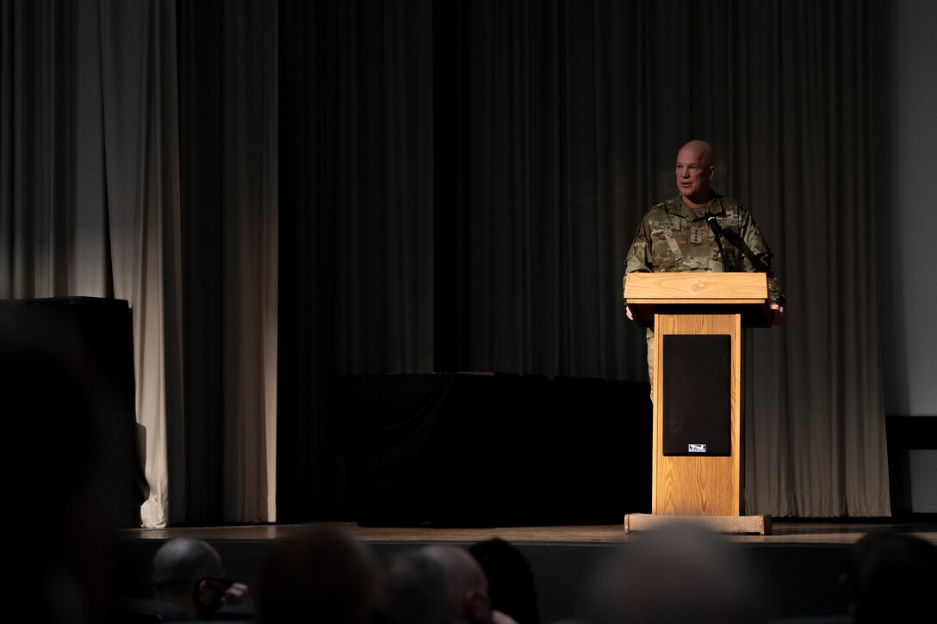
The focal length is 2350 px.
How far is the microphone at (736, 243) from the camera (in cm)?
970.3
